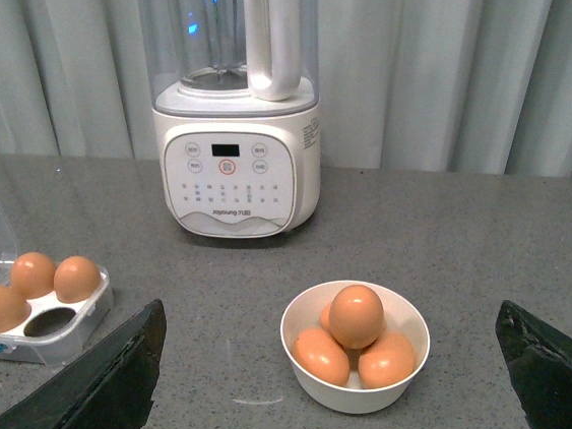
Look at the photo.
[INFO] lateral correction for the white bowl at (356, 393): Right
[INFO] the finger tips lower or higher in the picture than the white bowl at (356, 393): Higher
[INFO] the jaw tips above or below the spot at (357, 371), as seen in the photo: Above
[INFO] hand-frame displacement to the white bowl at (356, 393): Right by 3.8 cm, down by 17.7 cm and forward by 10.8 cm
